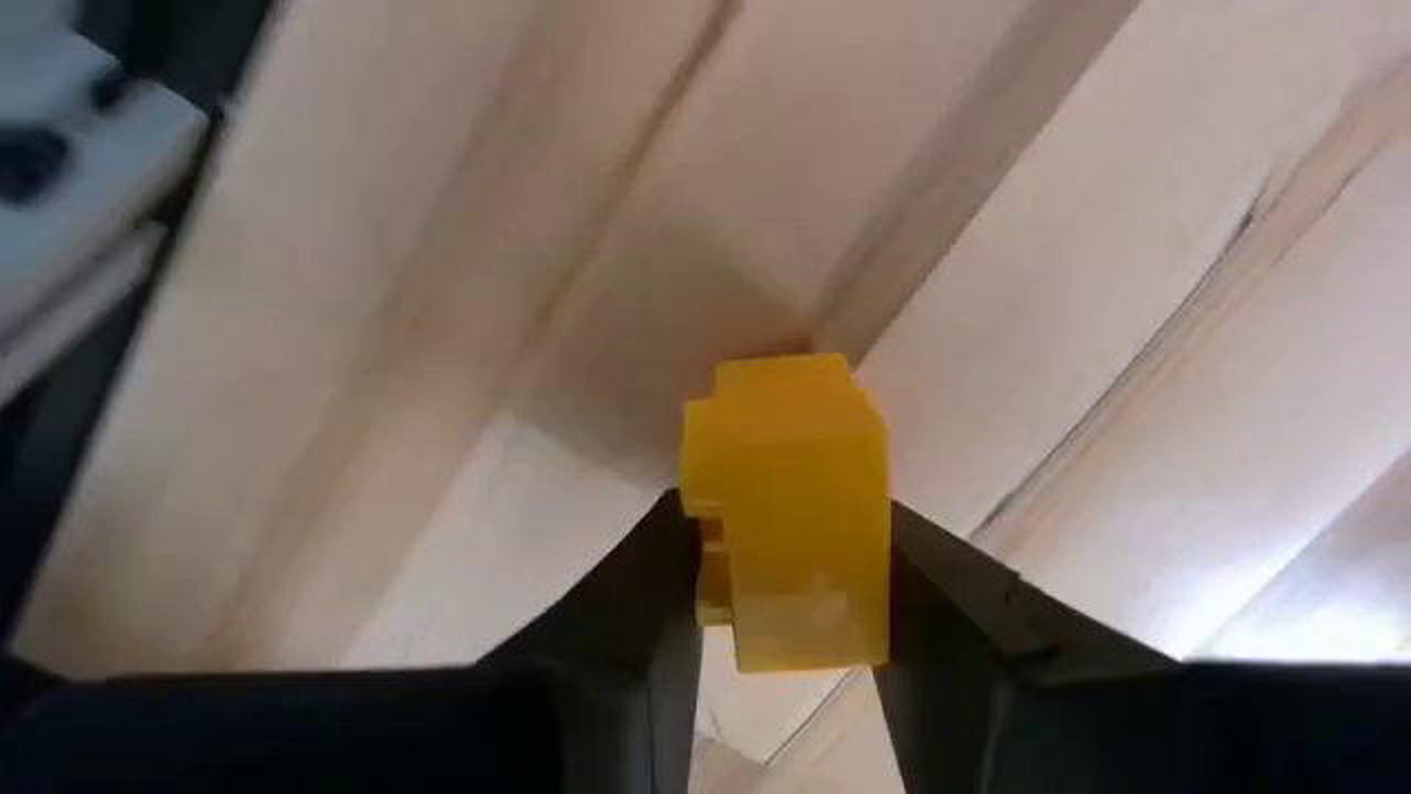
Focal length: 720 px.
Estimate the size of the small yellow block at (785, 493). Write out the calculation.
Actual span ≈ 4.3 cm
Edge pixels: (777, 359), (796, 669)
Span in the image = sqrt((796 - 777)^2 + (669 - 359)^2) = 311 px
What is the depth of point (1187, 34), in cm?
9.6
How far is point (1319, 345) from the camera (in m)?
0.111
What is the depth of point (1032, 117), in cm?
9.9
